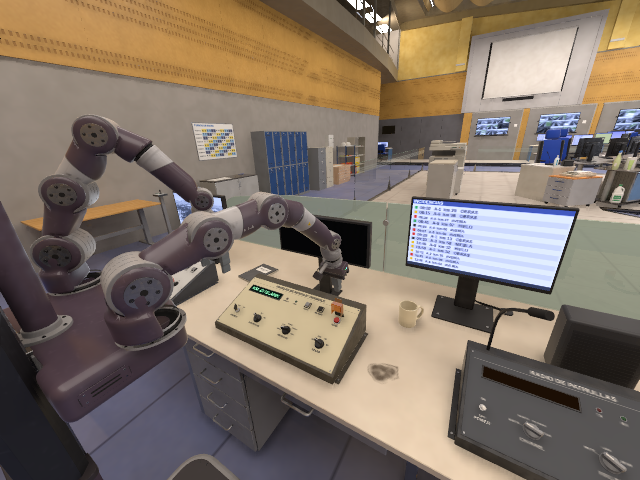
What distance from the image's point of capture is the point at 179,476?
108.6 centimetres

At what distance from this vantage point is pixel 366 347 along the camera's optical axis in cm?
105.2

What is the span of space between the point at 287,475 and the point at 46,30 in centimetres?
539.4

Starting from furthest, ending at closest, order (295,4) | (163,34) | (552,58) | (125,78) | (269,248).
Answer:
(552,58) → (295,4) → (163,34) → (125,78) → (269,248)

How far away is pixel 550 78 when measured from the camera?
38.900ft

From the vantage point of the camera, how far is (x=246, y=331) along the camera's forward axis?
3.616 ft

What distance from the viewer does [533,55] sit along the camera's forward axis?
11.891 metres

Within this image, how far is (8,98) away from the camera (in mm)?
3082

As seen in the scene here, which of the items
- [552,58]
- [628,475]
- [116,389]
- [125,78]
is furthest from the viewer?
[552,58]

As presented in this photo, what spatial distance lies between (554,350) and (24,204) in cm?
530.2

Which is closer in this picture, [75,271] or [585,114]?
[75,271]

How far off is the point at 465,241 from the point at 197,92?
227.16 inches

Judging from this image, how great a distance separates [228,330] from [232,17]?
6.784 m

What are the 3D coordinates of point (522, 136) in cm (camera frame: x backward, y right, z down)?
(-1312.1, 1035.0, -529.0)

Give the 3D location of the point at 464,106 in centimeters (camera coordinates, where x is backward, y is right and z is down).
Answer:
(-1381.2, 777.5, -718.3)

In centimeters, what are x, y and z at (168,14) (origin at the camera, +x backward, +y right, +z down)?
(-438.4, -258.7, -385.1)

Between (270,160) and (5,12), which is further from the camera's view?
(270,160)

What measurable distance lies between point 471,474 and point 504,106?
17003 millimetres

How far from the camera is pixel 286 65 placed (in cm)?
703.0

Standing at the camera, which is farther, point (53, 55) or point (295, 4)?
point (295, 4)

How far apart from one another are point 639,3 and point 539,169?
1249.4 centimetres

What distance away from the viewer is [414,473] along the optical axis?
46.39 inches

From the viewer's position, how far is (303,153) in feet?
24.946
